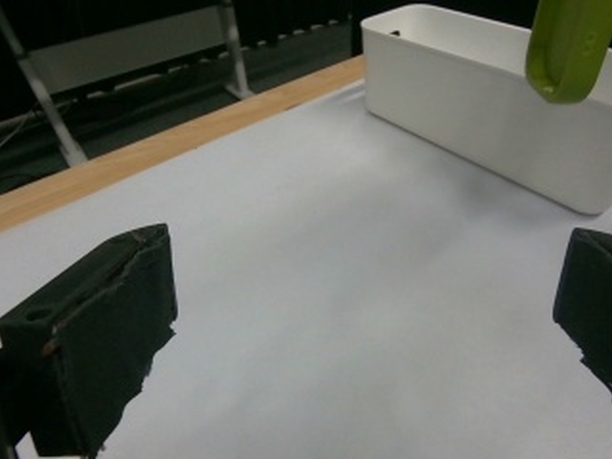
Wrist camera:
(1) Find which of the surface at (88, 136) and the bin at pixel (517, 125) lies farther from the camera.
Solution: the surface at (88, 136)
(2) From the camera, how far is the surface at (241, 341)?
Solution: approx. 26.4 cm
(3) What's the distance to the surface at (241, 368) from the camera position?
Solution: approx. 25.0 cm
(4) Estimate the real-world distance between the bin at pixel (517, 125) and the surface at (46, 43).
Solution: approx. 172.8 cm
(5) Where along the depth axis is the surface at (46, 43), counting from the camera?
Solution: approx. 152.6 cm
